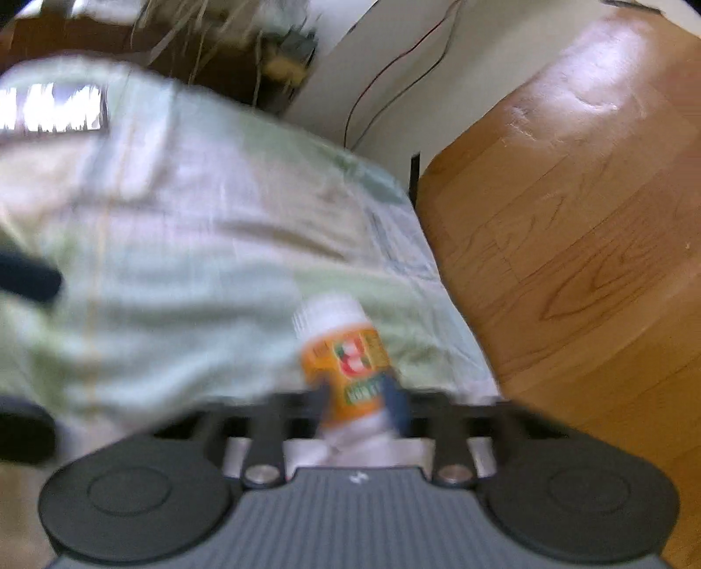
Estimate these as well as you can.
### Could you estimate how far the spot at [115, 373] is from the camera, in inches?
4.7 inches

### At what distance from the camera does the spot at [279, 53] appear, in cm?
42.6 centimeters

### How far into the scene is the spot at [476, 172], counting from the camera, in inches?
15.7 inches

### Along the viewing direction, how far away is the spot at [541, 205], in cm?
32.8 centimeters

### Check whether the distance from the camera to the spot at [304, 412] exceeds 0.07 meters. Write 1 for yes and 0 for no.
1

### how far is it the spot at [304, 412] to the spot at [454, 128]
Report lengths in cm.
48.2 centimeters

